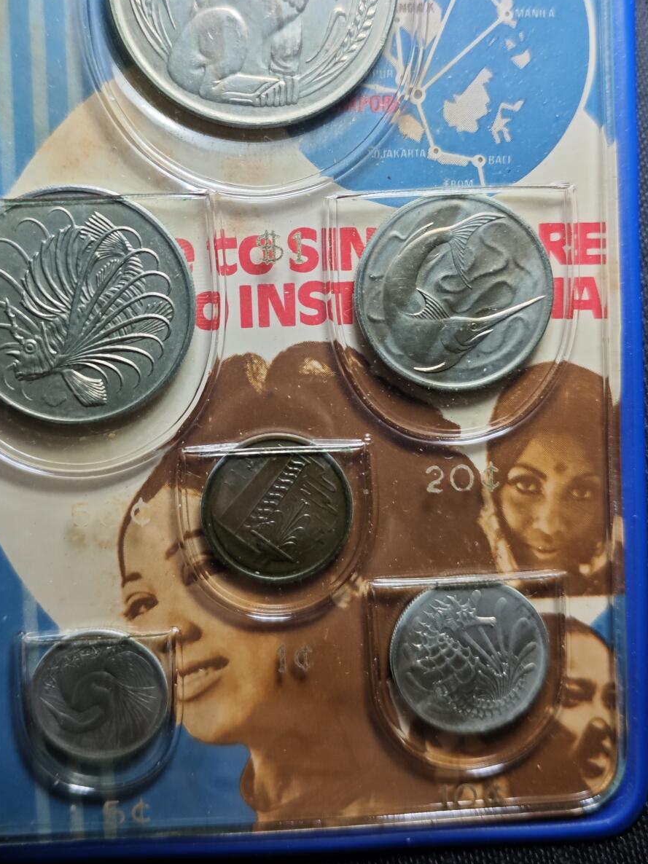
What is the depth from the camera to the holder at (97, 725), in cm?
11.0
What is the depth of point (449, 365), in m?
0.11
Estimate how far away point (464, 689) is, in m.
0.11
